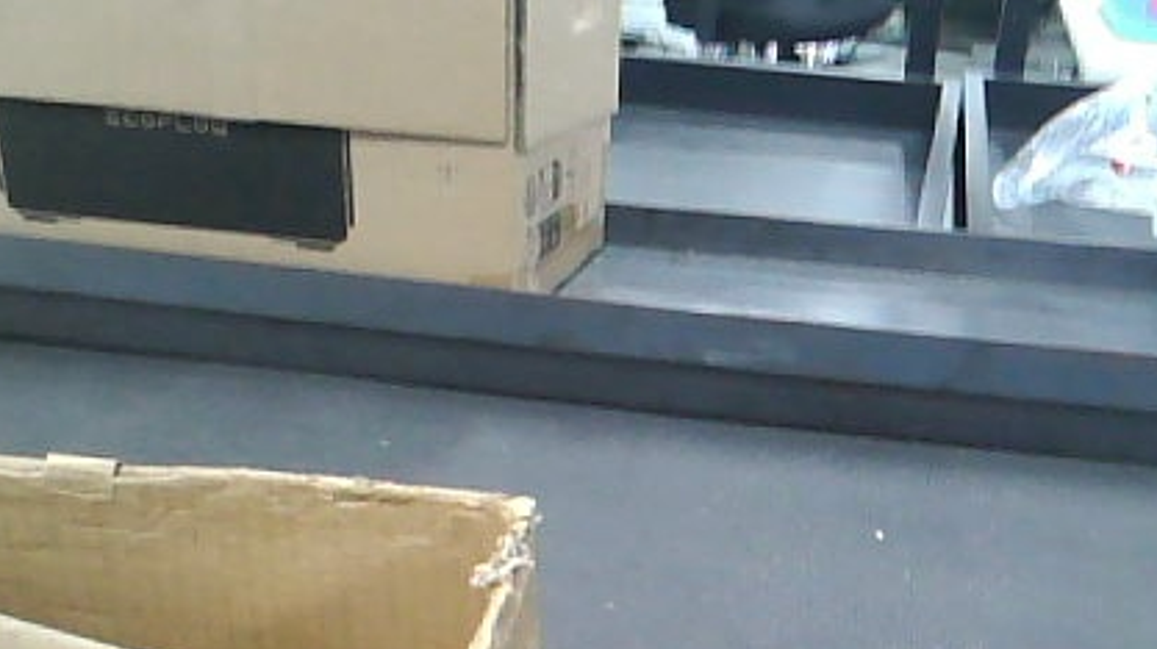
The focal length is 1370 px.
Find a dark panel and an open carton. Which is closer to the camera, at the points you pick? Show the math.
Dark panel: at (167, 173), depth ≈ 87.1 cm
Open carton: at (156, 561), depth ≈ 44.5 cm
Depths: 44.5 < 87.1
Closer to the camera: open carton
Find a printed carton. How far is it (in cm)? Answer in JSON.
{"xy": [212, 23], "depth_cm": 81.1}
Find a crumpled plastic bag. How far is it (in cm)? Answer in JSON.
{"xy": [1138, 156], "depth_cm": 140.8}
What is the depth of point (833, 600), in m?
0.713
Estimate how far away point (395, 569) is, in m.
0.438
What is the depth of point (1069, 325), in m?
1.010
